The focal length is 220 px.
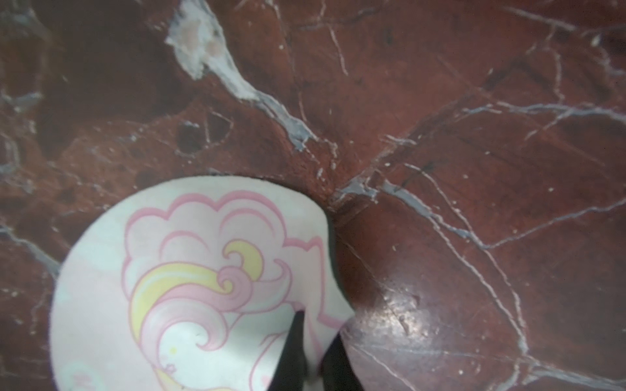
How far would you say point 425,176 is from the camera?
3.32 inches

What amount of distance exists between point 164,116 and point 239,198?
1.68 inches

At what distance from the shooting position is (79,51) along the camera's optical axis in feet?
0.279

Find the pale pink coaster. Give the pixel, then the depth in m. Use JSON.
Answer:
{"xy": [189, 287], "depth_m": 0.094}

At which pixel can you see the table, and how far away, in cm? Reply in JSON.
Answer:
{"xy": [440, 135], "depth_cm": 8.1}

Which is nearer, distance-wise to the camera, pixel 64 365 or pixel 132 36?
pixel 132 36

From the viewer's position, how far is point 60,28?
0.276 ft

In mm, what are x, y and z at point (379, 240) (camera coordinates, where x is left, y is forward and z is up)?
(-27, 90, -18)

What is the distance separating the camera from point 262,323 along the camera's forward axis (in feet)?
0.308

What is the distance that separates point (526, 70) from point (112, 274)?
0.179 metres

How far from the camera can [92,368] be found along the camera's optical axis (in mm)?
104

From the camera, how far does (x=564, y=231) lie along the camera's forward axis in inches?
3.31

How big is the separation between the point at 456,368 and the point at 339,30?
0.457 feet

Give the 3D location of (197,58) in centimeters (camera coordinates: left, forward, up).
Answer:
(4.3, 8.3, 4.8)

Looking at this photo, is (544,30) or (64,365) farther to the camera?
(64,365)

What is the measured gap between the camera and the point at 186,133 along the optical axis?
8.8 cm

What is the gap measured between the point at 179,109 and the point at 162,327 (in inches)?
3.51

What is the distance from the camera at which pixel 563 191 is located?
0.269 ft
